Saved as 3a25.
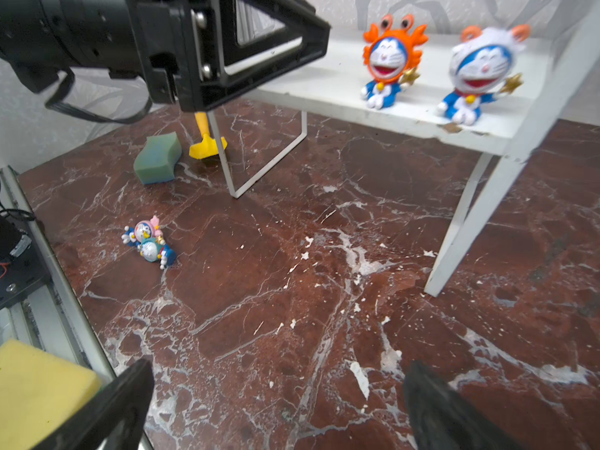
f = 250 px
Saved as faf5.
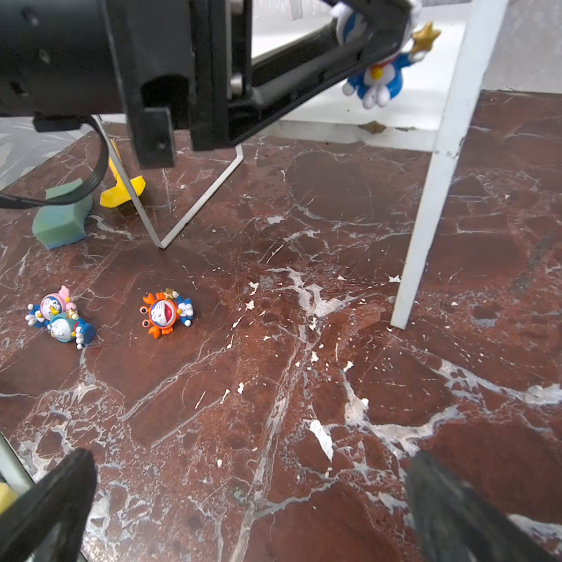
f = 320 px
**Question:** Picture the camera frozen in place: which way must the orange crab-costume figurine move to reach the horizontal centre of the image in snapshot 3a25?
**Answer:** left

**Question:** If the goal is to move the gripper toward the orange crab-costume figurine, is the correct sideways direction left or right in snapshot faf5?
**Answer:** left

